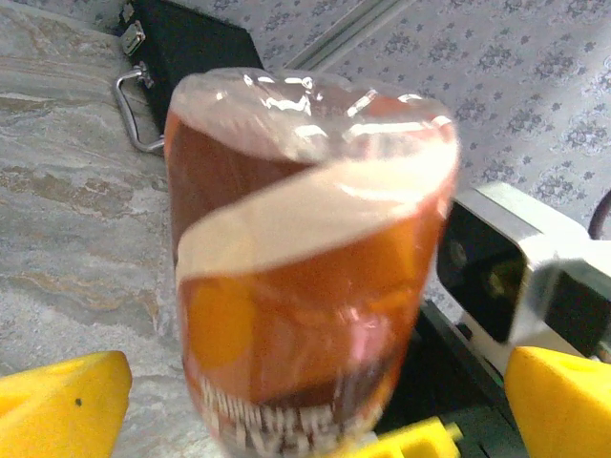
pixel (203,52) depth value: 51cm
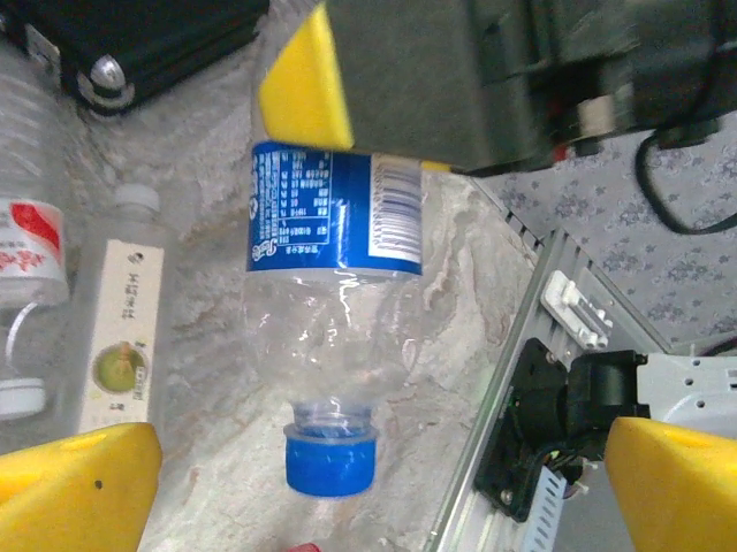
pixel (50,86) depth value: 32cm
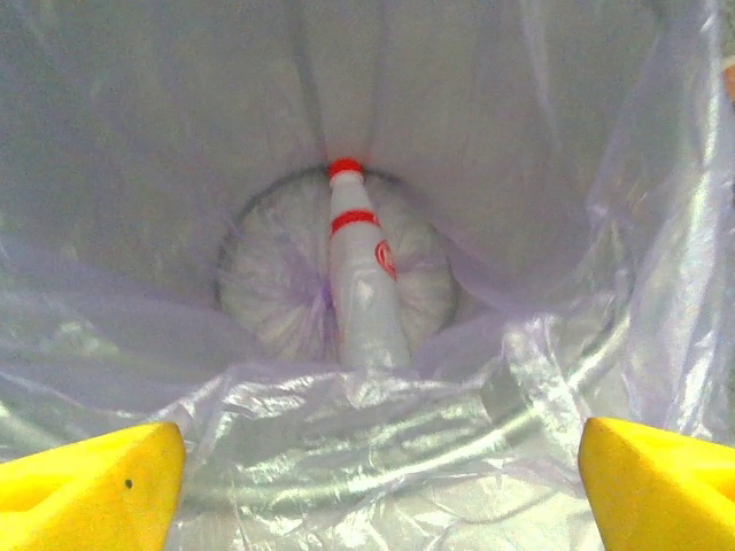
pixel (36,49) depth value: 17cm
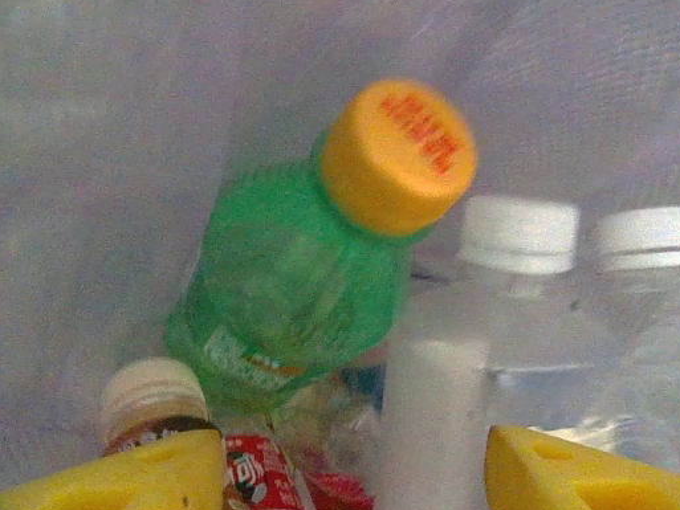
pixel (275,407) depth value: 20cm
